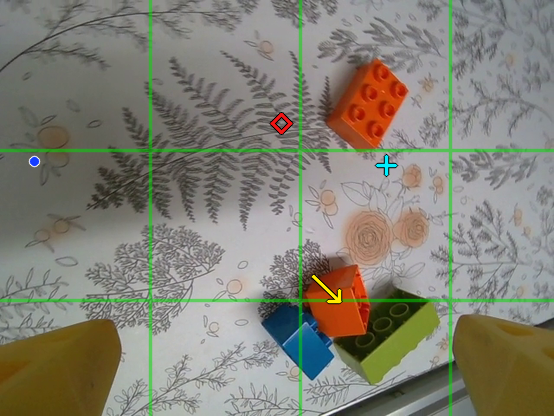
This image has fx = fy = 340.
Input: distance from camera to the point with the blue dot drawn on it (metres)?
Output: 0.160 m
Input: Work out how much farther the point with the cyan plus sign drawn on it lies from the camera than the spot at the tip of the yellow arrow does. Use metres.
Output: 0.041 m
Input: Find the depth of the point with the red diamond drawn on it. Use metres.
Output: 0.207 m
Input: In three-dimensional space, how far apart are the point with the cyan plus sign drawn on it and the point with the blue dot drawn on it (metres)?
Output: 0.209 m
